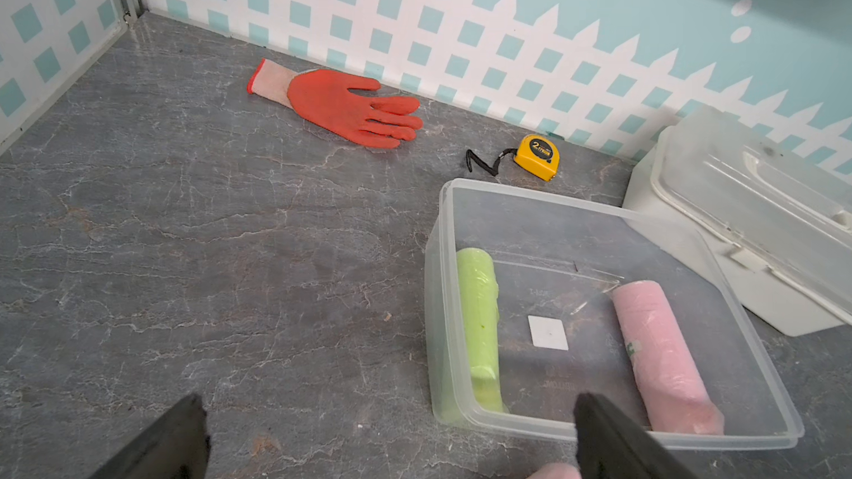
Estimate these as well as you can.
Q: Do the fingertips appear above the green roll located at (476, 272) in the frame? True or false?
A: False
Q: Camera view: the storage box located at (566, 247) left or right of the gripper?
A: Right
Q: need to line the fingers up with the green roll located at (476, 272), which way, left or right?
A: Right
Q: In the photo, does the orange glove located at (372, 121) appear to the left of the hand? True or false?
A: True
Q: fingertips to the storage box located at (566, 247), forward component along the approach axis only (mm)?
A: 308 millimetres
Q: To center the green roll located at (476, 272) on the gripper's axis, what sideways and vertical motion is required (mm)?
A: Right: 85 millimetres, then down: 121 millimetres
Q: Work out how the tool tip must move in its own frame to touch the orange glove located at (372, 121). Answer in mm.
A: Left: 18 millimetres, then down: 40 millimetres, then forward: 427 millimetres
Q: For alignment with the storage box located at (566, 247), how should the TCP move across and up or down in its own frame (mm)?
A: Right: 209 millimetres, then down: 147 millimetres
